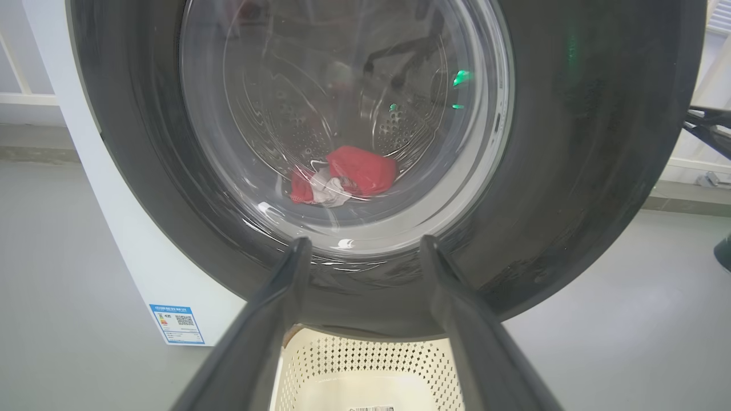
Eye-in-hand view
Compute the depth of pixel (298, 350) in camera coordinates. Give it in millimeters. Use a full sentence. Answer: The depth of pixel (298, 350) is 425mm.
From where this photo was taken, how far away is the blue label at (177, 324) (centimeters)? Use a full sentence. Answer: Along the camera's viewing axis, the blue label at (177, 324) is 46.0cm out.
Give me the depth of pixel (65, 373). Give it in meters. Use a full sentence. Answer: The range from the camera to pixel (65, 373) is 0.446m.
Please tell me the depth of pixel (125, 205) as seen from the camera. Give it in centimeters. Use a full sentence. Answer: Seen from the camera, pixel (125, 205) lies at a depth of 32.4cm.
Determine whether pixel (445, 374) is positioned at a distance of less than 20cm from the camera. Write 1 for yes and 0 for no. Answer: 0
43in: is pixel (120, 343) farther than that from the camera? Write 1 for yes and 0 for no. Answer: 0
